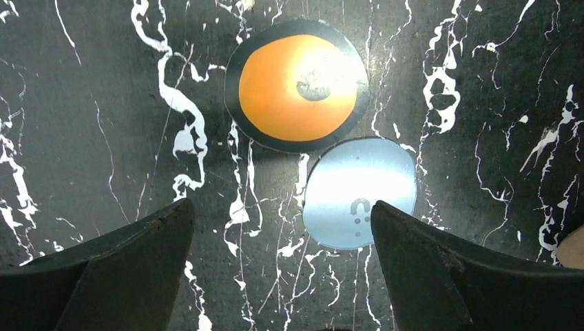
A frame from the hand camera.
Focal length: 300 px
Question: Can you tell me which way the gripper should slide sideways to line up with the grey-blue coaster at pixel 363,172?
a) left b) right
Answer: b

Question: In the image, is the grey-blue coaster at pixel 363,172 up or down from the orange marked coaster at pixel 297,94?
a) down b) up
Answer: a

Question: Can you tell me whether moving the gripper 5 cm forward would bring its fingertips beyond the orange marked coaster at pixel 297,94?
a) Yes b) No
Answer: b

